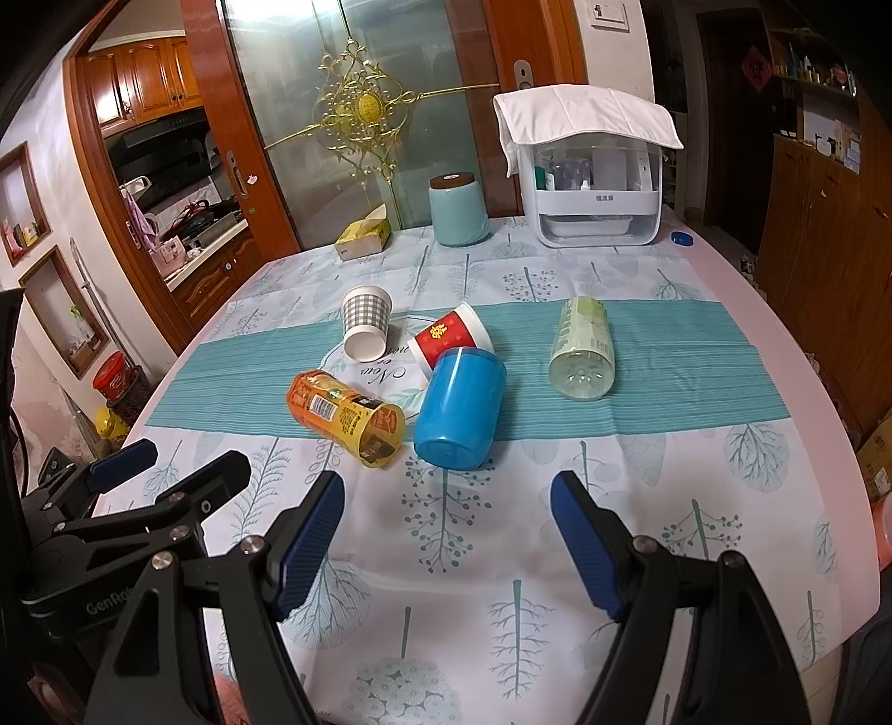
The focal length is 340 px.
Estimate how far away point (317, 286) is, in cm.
63.3
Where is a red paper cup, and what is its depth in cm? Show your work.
Location: (450, 341)
Edges: (416, 359), (483, 325)
Apparent size = sqrt((483 - 416)**2 + (359 - 325)**2) = 75 px
Actual size ~ 7.7 cm
Depth = focal length * actual size / apparent size = 340 * 7.7 / 75 = 34.9 cm
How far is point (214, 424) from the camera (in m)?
0.409
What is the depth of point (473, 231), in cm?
61.1
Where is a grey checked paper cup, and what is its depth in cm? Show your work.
Location: (365, 323)
Edges: (343, 324), (390, 324)
Apparent size = 390 - 343 = 47 px
Actual size ~ 6.0 cm
Depth = focal length * actual size / apparent size = 340 * 6.0 / 47 = 43.4 cm
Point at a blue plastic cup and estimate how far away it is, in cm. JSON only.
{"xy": [457, 407], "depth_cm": 28.3}
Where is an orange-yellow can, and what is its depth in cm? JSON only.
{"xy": [346, 410], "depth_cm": 29.7}
